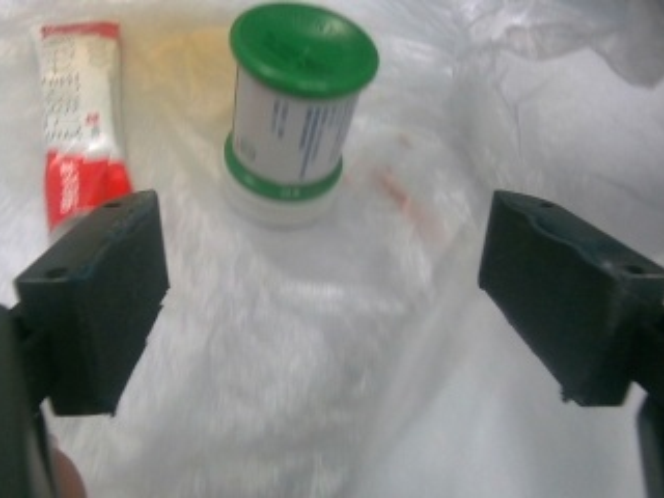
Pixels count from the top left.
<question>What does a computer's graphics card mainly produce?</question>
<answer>Images for the display</answer>
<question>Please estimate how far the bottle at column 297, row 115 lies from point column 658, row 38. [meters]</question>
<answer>~0.098 meters.</answer>
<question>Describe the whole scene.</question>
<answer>A white container with a green lid and a green band stands on a crinkled, pale plastic-like surface. A red and white packet lies to its left. Two dark gripper jaws reach in from the left and right sides.</answer>
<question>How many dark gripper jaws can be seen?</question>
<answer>Two jaws</answer>
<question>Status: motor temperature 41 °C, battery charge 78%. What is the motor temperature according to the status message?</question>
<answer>The motor temperature is 41 °C.</answer>
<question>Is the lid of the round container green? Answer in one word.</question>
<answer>Yes</answer>
